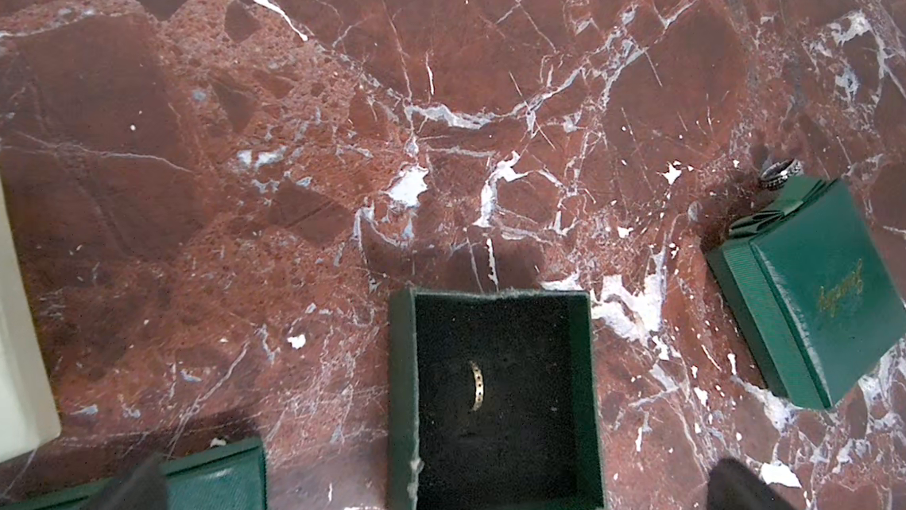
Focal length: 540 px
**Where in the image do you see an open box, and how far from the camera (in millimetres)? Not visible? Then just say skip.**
(541,440), 222 mm

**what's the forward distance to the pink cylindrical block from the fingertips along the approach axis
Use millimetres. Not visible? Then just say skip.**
skip

